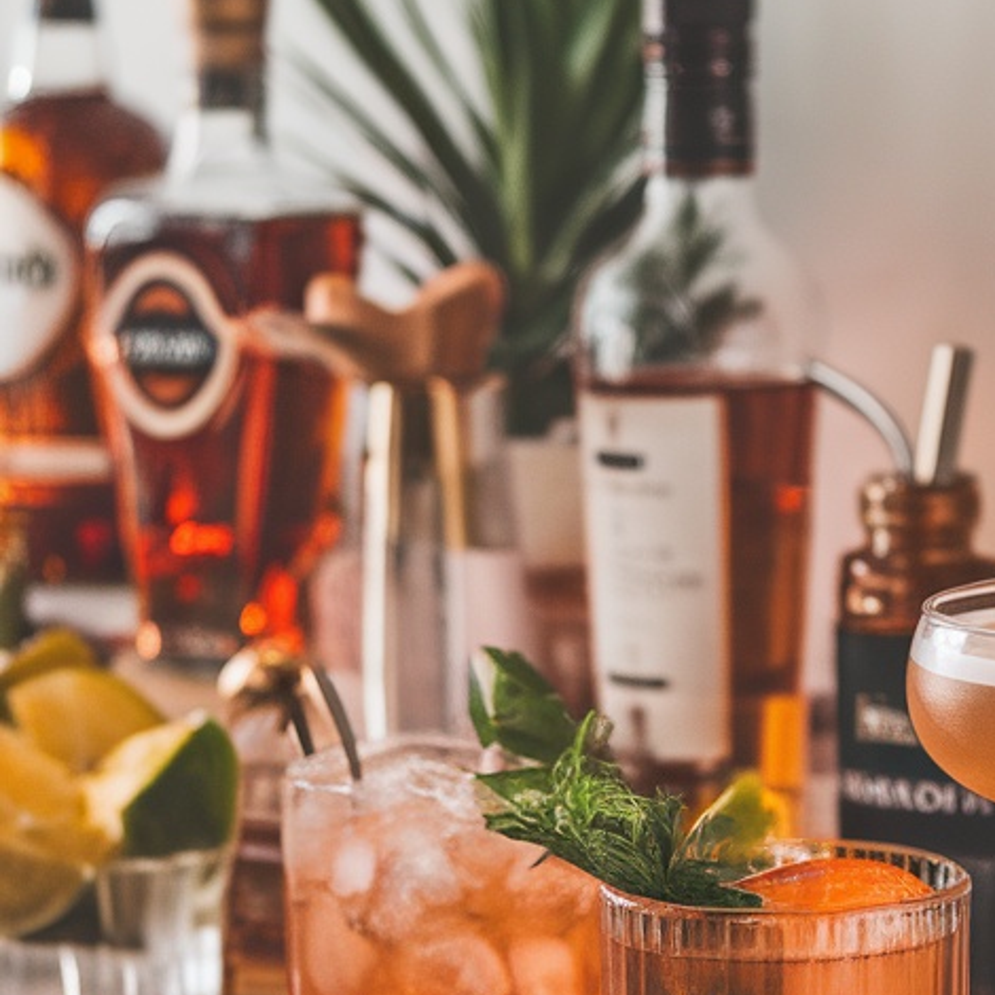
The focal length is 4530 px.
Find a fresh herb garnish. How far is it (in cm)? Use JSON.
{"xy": [595, 797], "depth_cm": 94.3}
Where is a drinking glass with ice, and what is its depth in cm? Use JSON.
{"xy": [435, 979], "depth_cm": 98.9}
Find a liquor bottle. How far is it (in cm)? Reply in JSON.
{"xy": [701, 426], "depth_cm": 117.0}
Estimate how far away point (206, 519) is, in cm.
131.9
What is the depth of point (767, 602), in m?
1.181
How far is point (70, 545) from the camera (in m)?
1.420
